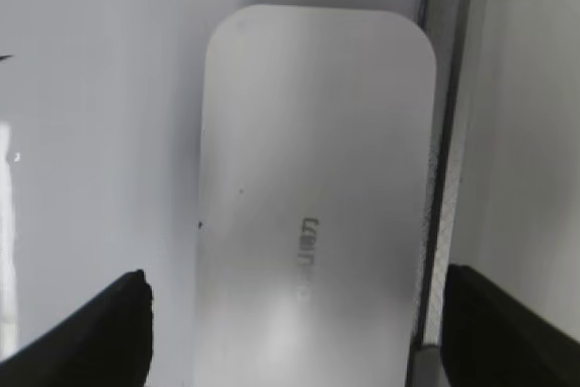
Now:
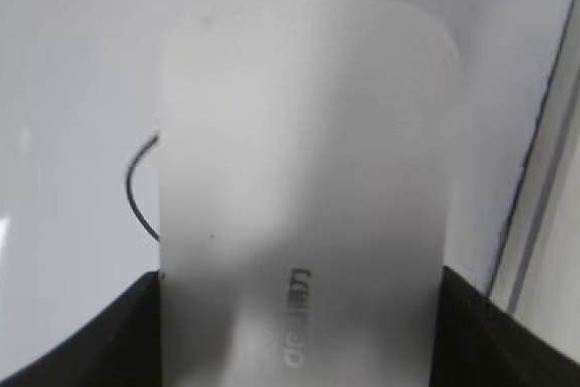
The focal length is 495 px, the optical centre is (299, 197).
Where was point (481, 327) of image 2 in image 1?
on the gripper
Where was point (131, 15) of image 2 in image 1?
out of view
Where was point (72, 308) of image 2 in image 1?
out of view
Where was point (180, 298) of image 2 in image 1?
moved
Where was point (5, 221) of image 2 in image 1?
out of view
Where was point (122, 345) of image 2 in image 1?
on the gripper
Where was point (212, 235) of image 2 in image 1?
moved
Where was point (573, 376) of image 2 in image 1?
on the gripper
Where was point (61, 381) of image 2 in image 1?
on the gripper
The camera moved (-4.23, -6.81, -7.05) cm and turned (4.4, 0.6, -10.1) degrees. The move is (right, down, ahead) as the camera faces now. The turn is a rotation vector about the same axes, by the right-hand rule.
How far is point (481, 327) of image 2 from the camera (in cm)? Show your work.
Match in image 1: it moves with the camera, so can't triangulate
Depth by eye ≈ 8.9 cm
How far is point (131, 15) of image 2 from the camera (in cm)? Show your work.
Match in image 1: out of view, so can't triangulate
Depth by eye ≈ 23.1 cm
